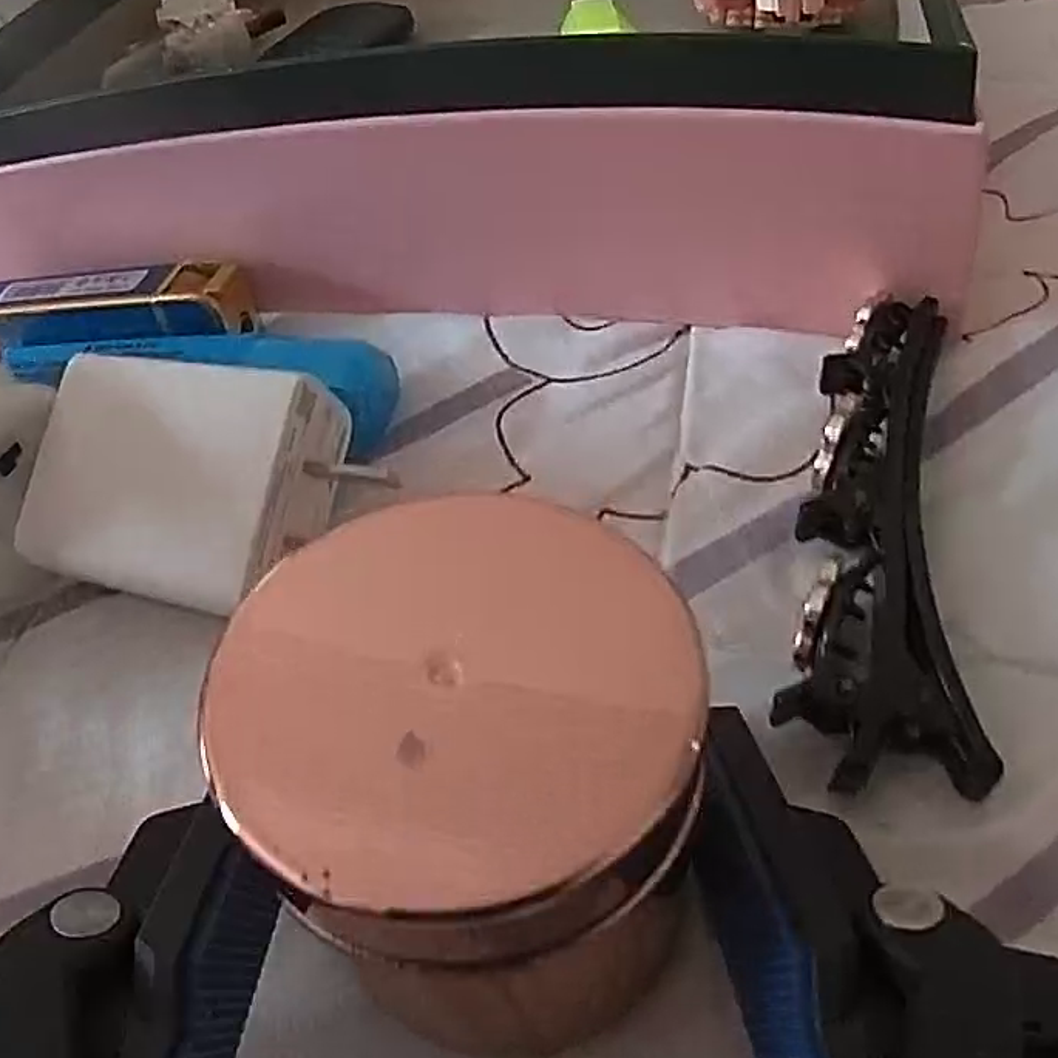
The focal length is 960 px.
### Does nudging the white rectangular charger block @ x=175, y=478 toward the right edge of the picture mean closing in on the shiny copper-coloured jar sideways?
yes

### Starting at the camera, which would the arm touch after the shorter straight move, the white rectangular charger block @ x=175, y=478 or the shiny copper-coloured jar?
the shiny copper-coloured jar

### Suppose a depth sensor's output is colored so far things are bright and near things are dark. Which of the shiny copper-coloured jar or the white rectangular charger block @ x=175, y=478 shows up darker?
the shiny copper-coloured jar

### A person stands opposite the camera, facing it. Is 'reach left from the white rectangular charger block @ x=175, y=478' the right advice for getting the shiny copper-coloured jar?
yes

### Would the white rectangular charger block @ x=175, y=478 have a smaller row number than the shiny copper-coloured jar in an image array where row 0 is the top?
yes

